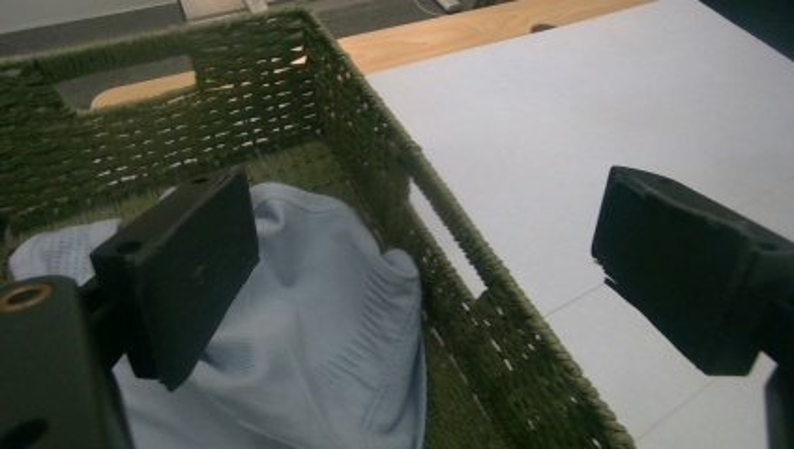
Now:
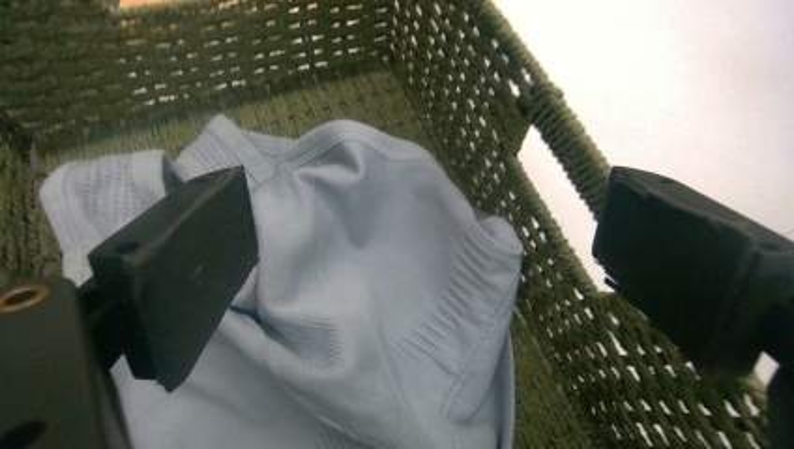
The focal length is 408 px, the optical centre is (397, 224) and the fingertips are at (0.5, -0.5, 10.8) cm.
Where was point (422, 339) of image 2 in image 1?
[345, 361]
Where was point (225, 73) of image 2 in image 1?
[178, 154]
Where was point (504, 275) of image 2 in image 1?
[405, 297]
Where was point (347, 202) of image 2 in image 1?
[272, 248]
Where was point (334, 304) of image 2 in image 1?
[256, 329]
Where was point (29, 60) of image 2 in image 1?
[7, 156]
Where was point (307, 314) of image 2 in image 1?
[231, 338]
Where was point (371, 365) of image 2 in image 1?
[284, 375]
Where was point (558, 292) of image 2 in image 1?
[454, 308]
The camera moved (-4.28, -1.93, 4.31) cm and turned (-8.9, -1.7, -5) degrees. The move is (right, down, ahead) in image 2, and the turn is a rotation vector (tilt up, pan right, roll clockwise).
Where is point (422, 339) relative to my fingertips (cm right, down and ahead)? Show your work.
Same point in image 1: (345, 361)
Lens distortion: small
With the camera's turn undone = (345, 361) rotated by (8.9, 1.7, 5) degrees = (350, 289)
Disparity in x = 350 - 422 = -72 px
Pixels from centre = 350 - 397 = -47 px
Depth = (focal length * move right - pixels from centre * move ahead) / disparity = (408 * (-4.28) - (-47) * 4.31) / (-72) = (-1746.24 - (-202.57)) / (-72) = -1543.67 / (-72) = 21.4 cm
Right of the camera = (x - centre x) * depth / focal length = (422 - 397) * 21.4 / 408 = 1.3 cm
Down from the camera = (y - centre y) * depth / focal length = (339 - 224) * 21.4 / 408 = 6.0 cm
From the fingertips = (right, down, depth) - fingertips = (1.3, 6.0, 21.4) - (0.5, -0.5, 10.8) = (0.8, 6.5, 10.6) cm
Between the fingers? no
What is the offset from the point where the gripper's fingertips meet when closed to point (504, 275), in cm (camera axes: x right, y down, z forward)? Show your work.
Same point in image 1: (405, 297)
Lens distortion: small
With the camera's turn undone = (405, 297) rotated by (8.9, 1.7, 5) degrees = (413, 234)
Disparity in x = 413 - 504 = -91 px
Pixels from centre = 413 - 397 = 16 px
Depth = (focal length * move right - pixels from centre * move ahead) / disparity = (408 * (-4.28) - 16 * 4.31) / (-91) = (-1746.24 - 68.96) / (-91) = -1815.2 / (-91) = 19.9 cm
Right of the camera = (x - centre x) * depth / focal length = (504 - 397) * 19.9 / 408 = 5.2 cm
Down from the camera = (y - centre y) * depth / focal length = (275 - 224) * 19.9 / 408 = 2.5 cm
From the fingertips = (right, down, depth) - fingertips = (5.2, 2.5, 19.9) - (0.5, -0.5, 10.8) = (4.7, 3.0, 9.1) cm
Between the fingers? no
